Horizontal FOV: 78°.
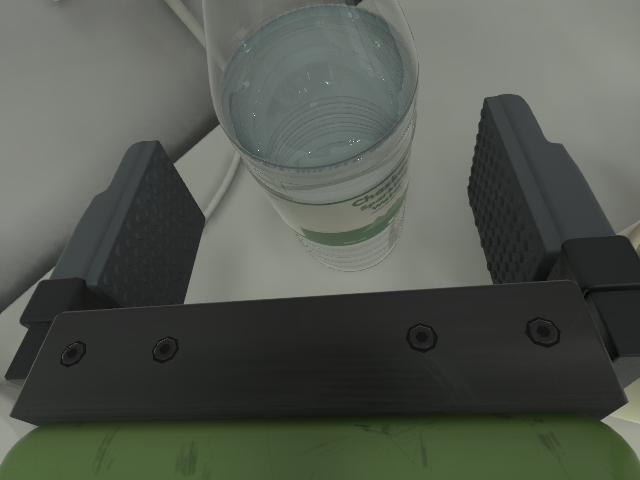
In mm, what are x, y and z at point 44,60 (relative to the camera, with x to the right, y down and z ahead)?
(-135, -88, 193)

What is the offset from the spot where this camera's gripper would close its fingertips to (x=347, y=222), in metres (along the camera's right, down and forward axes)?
(0.010, 0.017, 0.022)

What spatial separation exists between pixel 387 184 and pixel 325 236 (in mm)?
41

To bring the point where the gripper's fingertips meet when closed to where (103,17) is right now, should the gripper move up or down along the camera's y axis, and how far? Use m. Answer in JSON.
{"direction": "up", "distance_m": 0.088}

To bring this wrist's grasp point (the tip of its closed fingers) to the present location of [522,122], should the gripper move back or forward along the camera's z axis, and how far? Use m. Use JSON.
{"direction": "back", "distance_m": 0.032}

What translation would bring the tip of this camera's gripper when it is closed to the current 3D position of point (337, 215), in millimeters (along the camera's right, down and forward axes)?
(6, 15, 14)

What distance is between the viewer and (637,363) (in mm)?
64

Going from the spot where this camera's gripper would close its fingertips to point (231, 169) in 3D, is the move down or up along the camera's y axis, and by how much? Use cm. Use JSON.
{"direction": "up", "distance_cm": 2.4}

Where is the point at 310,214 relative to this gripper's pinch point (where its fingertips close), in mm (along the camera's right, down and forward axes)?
(-4, 14, 14)

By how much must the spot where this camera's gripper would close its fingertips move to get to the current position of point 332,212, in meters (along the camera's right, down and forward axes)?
(0.004, 0.014, 0.010)

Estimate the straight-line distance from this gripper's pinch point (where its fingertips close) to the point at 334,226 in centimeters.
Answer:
3.1

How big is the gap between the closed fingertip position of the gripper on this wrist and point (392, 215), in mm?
53

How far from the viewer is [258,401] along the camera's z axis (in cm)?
6.0

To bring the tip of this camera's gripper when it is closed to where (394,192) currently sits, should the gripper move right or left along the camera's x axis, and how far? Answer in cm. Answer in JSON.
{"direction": "right", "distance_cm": 2.7}

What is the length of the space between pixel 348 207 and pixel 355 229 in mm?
24

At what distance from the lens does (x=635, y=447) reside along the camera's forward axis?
0.190 metres

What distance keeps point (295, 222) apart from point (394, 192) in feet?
0.135

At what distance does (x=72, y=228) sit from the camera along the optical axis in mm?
278

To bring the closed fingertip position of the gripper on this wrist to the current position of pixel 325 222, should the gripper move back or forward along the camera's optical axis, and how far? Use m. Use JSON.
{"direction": "forward", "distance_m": 0.020}

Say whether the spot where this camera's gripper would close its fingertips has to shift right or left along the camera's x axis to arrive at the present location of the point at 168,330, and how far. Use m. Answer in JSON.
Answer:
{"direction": "left", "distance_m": 0.028}
